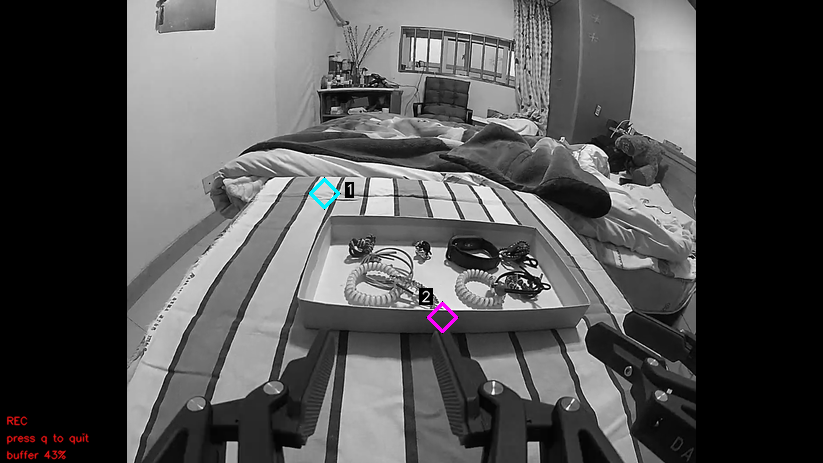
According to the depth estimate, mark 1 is 0.451 metres from the camera.
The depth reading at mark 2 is 0.207 metres.
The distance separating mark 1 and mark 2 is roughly 0.330 metres.
